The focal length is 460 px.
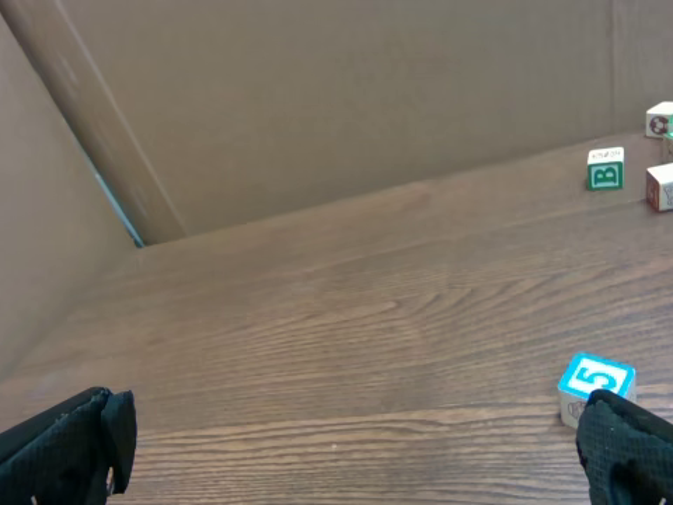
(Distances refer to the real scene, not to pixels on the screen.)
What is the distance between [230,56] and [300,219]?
0.773 feet

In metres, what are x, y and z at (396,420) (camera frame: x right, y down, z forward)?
(0.039, 0.110, 0.298)

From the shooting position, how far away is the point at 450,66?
0.55m

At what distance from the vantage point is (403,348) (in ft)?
1.15

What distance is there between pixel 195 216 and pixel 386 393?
56.0 centimetres

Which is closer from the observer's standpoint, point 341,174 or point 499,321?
point 499,321

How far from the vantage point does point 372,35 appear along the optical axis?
0.55 meters

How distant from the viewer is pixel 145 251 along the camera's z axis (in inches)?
29.17

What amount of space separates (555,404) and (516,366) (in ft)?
0.12

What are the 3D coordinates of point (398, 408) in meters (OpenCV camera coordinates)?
(0.042, 0.105, 0.304)

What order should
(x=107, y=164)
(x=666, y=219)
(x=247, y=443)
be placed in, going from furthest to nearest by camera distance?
(x=107, y=164), (x=666, y=219), (x=247, y=443)

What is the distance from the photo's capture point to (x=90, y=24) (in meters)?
0.63

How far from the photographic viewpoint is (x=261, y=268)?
0.55 metres

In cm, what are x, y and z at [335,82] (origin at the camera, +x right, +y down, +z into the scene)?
(-0.1, -22.1, 59.0)

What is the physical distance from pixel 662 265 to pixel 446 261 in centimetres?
16.9

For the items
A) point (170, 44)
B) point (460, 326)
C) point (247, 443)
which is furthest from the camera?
point (170, 44)

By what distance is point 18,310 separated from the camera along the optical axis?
0.59 m

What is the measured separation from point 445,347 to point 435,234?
16.9cm

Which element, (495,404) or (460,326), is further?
(460,326)

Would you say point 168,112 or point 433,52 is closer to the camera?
point 433,52

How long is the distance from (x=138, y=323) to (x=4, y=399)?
0.15 meters

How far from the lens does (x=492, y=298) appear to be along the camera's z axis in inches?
14.42

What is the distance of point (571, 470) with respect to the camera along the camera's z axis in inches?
9.22
